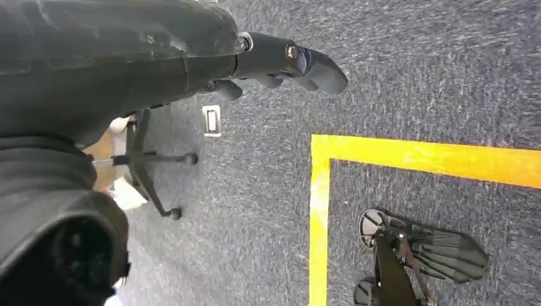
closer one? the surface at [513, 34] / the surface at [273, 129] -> surface at [513, 34]
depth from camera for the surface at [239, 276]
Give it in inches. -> 46.5
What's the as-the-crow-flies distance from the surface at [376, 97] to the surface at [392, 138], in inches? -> 4.1
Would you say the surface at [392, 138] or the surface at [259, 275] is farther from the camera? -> surface at [259, 275]
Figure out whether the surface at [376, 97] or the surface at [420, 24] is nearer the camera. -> surface at [420, 24]
